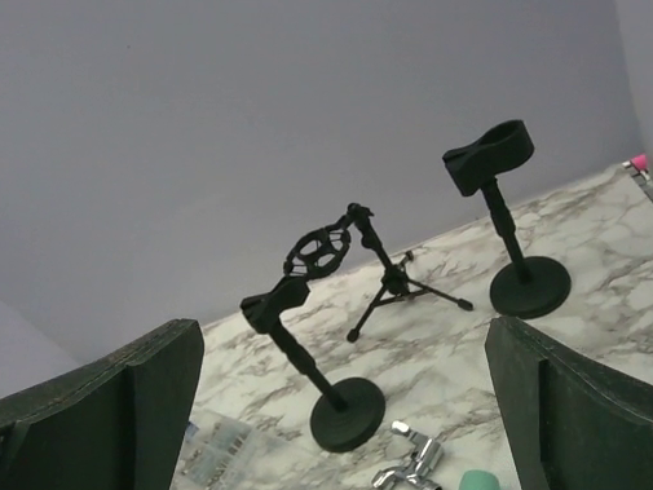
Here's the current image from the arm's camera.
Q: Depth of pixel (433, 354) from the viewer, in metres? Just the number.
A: 0.685
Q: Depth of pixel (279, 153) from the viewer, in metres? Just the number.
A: 0.833
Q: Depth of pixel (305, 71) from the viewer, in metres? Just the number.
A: 0.754
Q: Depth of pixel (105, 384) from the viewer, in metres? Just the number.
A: 0.098
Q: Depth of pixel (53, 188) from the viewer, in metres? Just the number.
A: 0.900
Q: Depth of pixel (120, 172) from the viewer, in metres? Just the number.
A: 0.874
